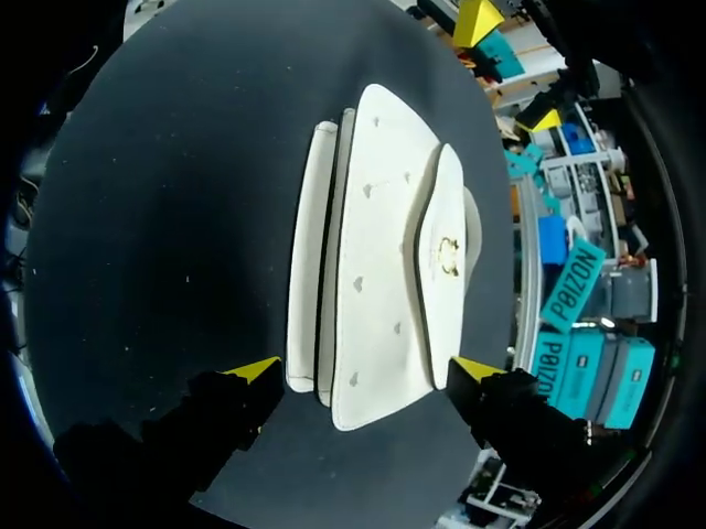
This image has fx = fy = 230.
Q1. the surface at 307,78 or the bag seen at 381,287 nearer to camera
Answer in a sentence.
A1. The bag seen at 381,287 is closest.

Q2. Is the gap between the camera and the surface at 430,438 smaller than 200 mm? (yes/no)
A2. no

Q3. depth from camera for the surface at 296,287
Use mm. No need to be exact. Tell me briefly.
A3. 145 mm from the camera.

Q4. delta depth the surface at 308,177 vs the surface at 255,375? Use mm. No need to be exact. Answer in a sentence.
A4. The surface at 308,177 is farther by 67 mm.

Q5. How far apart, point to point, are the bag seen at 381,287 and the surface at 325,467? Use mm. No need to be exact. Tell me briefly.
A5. Close to 174 mm.

